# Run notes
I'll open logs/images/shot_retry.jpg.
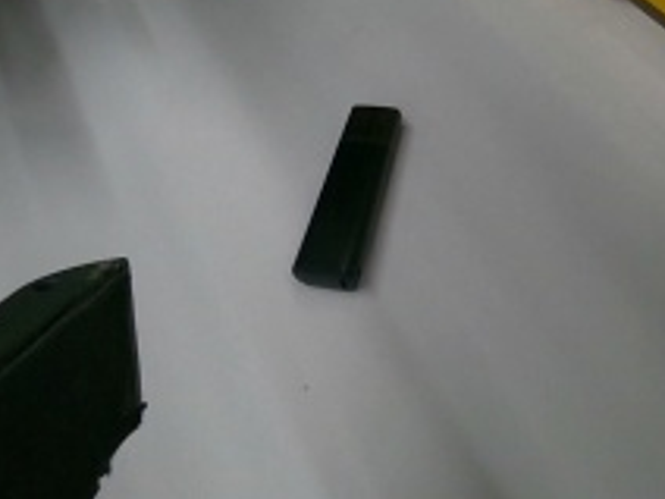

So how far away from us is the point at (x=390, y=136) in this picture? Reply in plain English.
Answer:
About 20.5 cm.
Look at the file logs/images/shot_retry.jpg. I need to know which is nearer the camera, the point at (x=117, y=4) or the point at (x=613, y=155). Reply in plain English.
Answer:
I'd say the point at (x=613, y=155).
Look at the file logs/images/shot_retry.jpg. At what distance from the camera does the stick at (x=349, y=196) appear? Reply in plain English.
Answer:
That's 19.6 cm.
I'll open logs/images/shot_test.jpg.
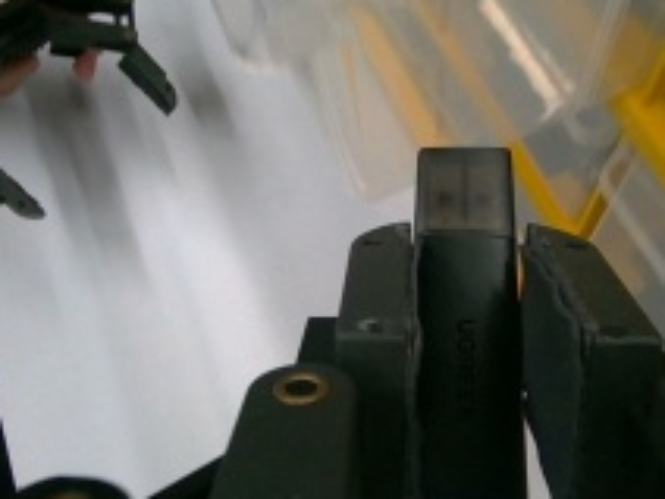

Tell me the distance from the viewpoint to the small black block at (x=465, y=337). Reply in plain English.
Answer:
The small black block at (x=465, y=337) sits about 8.7 cm away.
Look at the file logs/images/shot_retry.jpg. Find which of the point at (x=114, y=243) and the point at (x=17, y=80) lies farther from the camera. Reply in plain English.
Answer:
The point at (x=17, y=80) is the more distant one.
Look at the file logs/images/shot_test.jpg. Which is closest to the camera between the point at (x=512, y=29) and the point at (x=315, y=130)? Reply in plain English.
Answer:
The point at (x=512, y=29) is nearer.
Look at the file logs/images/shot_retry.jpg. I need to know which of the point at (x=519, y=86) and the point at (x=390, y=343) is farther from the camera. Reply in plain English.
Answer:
The point at (x=519, y=86) is further.
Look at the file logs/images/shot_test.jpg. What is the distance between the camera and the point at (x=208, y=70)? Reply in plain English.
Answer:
The camera is 47.7 cm from the point at (x=208, y=70).
